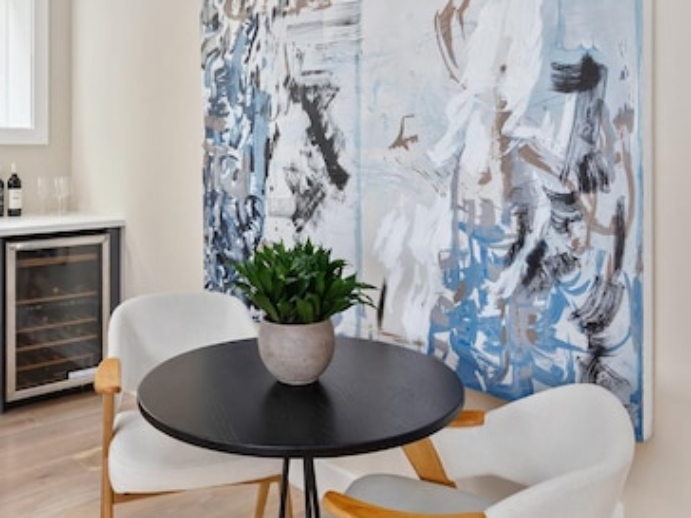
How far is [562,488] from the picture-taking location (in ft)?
4.26

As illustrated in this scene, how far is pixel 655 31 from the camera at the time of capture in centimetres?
173

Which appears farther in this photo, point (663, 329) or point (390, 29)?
point (390, 29)

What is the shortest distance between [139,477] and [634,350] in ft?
4.17

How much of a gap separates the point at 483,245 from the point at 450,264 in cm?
12

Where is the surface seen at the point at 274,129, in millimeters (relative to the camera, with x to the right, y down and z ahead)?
(-273, -492, 2645)

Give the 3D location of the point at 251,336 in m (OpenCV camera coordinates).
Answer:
(-0.32, 0.26, 2.37)

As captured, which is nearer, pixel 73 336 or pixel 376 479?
pixel 376 479

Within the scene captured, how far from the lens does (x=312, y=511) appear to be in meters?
1.84

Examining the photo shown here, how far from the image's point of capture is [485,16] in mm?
1978

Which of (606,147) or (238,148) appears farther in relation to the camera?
(238,148)

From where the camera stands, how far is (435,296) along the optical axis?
219cm

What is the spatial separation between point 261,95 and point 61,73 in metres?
1.82

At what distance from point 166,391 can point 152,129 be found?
201 cm

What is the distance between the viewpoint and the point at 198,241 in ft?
10.3

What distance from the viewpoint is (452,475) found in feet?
6.02

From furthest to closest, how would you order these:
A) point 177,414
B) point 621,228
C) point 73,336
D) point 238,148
1. point 73,336
2. point 238,148
3. point 621,228
4. point 177,414

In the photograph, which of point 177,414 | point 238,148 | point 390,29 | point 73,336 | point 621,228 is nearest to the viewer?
point 177,414

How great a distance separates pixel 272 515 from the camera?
2558 mm

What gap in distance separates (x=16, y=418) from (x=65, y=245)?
33.7 inches

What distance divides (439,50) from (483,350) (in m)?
0.88

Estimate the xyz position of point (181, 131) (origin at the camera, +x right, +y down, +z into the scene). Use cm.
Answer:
(-76, -59, 317)

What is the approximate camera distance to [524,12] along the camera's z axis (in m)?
1.90
